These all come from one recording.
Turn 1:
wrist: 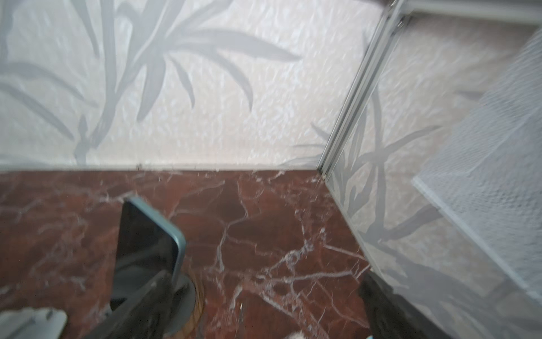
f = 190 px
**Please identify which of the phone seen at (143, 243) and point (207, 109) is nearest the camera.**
the phone seen at (143, 243)

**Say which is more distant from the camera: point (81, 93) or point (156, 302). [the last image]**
point (81, 93)

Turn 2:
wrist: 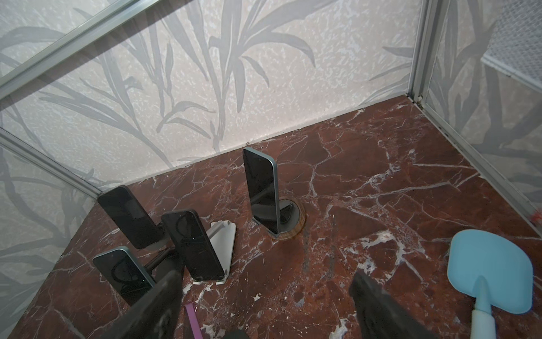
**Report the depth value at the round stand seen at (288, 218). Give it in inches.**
15.2 in

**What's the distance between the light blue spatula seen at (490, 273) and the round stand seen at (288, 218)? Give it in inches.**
11.0 in

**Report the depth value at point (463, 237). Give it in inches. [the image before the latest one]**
10.8 in

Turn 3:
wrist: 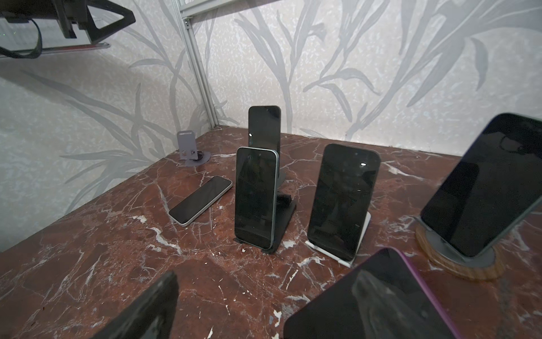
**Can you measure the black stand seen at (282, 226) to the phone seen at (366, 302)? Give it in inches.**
10.4 in

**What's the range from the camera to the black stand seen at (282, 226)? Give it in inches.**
13.6 in

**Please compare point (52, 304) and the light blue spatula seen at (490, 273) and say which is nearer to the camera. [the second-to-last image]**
the light blue spatula seen at (490, 273)

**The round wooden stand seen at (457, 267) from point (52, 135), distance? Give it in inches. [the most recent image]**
34.6 in

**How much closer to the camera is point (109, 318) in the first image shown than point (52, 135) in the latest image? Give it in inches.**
17.3 in

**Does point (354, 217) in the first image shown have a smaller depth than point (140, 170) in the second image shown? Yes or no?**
yes

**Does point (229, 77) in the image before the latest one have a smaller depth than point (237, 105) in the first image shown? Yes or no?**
no

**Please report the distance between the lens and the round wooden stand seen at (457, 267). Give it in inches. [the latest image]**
9.7 in

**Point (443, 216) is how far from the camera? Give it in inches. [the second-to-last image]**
11.9 in

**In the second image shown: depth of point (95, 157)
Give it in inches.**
27.5 in

